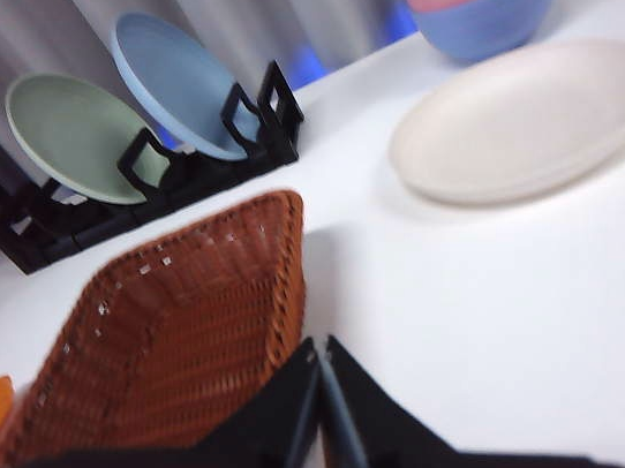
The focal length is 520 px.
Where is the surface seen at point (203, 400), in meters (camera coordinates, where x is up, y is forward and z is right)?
(-0.113, 0.351, -0.074)

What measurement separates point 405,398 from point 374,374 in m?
0.029

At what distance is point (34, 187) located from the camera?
0.784 metres

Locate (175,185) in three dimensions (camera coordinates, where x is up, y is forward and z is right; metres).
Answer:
(0.063, 0.678, -0.177)

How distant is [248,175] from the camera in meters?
0.630

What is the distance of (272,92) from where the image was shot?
0.623 metres

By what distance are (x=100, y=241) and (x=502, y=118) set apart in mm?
518

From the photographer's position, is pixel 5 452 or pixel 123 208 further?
pixel 123 208

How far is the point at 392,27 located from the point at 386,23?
10mm

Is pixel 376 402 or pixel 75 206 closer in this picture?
pixel 376 402

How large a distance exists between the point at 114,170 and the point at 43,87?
0.134 meters

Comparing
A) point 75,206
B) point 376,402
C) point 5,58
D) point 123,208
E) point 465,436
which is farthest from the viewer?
point 5,58

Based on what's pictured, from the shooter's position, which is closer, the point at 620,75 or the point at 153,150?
the point at 620,75

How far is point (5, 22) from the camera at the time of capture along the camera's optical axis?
81.1 centimetres

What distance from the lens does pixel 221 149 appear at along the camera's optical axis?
0.596 m

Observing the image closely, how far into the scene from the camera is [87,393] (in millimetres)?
374

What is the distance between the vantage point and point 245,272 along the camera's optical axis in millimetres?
440

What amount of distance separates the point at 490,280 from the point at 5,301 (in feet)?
2.062

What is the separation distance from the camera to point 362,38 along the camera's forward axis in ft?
2.577

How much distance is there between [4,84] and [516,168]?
2.765 feet

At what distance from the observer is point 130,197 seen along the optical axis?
658 mm

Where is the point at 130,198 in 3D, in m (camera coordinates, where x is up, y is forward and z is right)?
(0.044, 0.656, -0.227)

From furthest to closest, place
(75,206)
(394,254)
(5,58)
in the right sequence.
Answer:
(5,58), (75,206), (394,254)
